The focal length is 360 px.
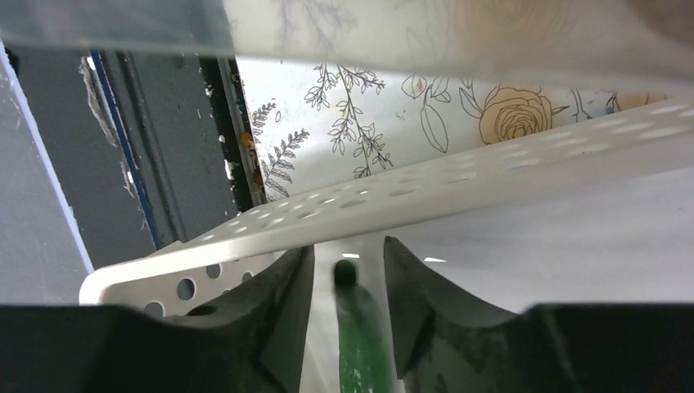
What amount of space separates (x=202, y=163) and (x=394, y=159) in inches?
3.86

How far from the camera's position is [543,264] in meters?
0.147

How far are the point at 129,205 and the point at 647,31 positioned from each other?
0.809ft

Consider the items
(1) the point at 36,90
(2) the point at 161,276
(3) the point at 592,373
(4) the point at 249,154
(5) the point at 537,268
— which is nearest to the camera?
(3) the point at 592,373

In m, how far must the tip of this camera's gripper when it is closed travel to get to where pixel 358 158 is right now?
0.038

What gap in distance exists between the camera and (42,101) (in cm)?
19.5

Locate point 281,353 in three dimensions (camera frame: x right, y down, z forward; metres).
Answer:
(-0.016, 0.035, 0.080)

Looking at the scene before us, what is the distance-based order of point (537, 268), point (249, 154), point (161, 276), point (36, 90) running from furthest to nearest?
point (36, 90), point (249, 154), point (537, 268), point (161, 276)

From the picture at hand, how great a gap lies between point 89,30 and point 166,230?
0.354ft

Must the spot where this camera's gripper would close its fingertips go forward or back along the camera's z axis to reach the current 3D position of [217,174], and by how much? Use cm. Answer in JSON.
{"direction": "forward", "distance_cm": 3.0}

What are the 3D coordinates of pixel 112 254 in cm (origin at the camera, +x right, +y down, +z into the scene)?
(-14.8, 3.3, 21.8)

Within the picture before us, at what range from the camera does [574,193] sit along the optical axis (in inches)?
5.34

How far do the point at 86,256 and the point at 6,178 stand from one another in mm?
71

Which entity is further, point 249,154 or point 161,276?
point 249,154

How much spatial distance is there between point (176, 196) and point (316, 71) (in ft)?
0.341

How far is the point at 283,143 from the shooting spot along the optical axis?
165 mm

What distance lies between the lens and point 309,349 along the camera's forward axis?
197 millimetres

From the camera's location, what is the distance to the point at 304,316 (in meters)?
0.115

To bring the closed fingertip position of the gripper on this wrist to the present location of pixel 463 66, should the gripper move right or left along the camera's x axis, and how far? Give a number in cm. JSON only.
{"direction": "right", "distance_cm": 4.4}

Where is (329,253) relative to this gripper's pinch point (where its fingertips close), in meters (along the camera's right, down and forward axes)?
(-0.009, 0.007, 0.023)

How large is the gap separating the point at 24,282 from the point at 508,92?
0.334 meters

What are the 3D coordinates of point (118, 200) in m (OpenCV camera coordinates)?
(-0.134, 0.000, 0.202)

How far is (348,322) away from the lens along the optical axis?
0.164m

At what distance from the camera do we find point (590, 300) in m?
0.146

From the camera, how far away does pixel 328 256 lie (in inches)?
6.81

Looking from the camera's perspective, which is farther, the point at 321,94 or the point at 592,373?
the point at 321,94
